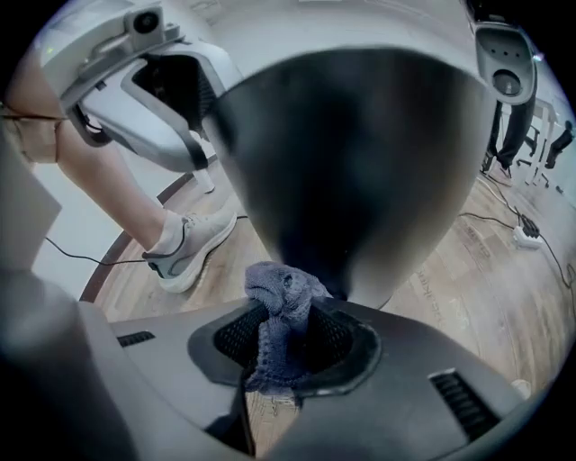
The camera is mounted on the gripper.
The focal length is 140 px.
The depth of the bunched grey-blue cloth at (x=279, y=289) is 3.8 in.
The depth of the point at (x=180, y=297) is 10.2 in.
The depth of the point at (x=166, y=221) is 9.0 in.
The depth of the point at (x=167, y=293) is 10.7 in.
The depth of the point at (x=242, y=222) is 16.5 in.
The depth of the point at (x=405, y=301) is 6.4 in.
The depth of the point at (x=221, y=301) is 9.5 in.
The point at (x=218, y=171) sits 41.7 in from the camera.
